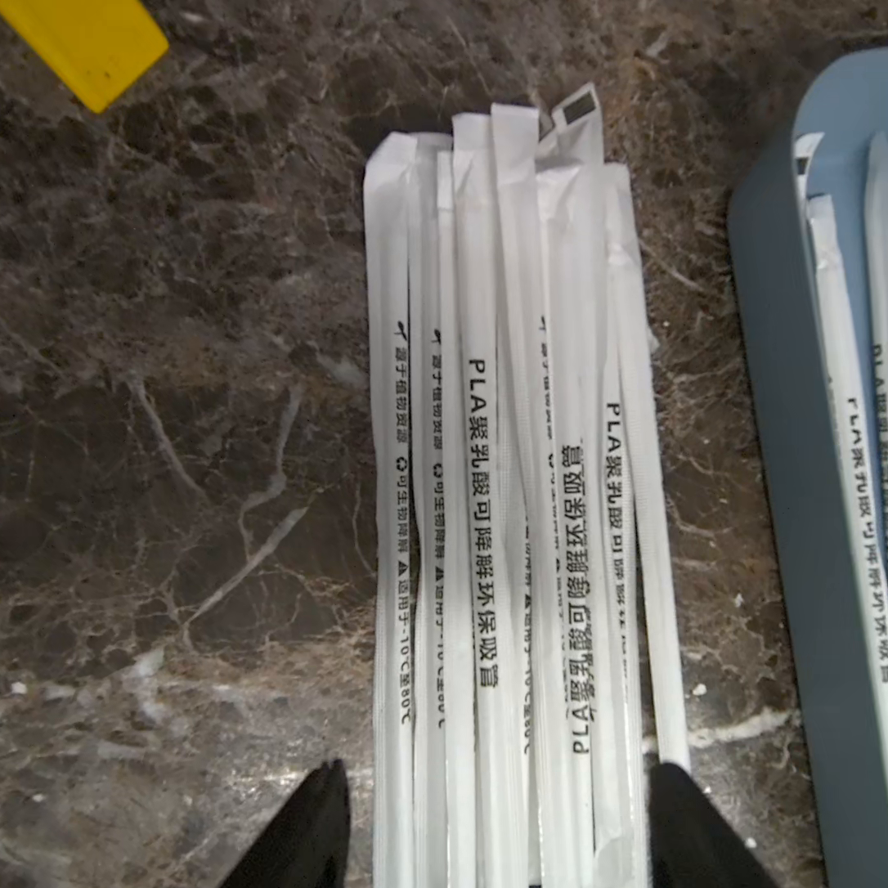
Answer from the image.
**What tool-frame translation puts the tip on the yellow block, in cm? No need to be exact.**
left by 10 centimeters, up by 12 centimeters, forward by 12 centimeters

